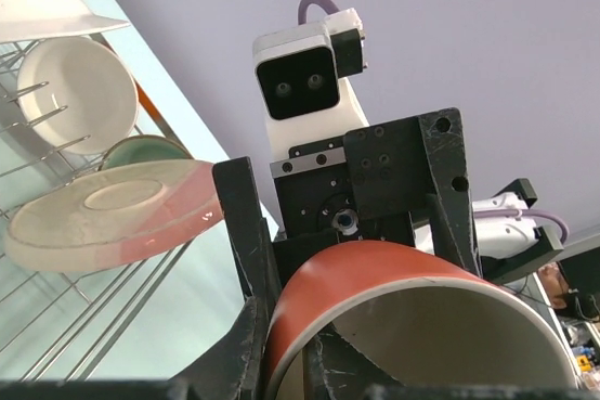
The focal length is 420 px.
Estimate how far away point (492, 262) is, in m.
0.52
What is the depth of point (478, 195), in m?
0.86
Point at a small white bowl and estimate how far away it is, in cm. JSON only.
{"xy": [88, 79], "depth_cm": 44.0}
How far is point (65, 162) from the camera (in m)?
0.49
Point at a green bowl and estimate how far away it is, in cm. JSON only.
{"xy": [146, 147], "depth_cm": 46.6}
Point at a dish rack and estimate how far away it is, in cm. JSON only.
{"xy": [16, 323], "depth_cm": 37.9}
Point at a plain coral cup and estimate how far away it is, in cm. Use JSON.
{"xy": [434, 324], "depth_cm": 16.8}
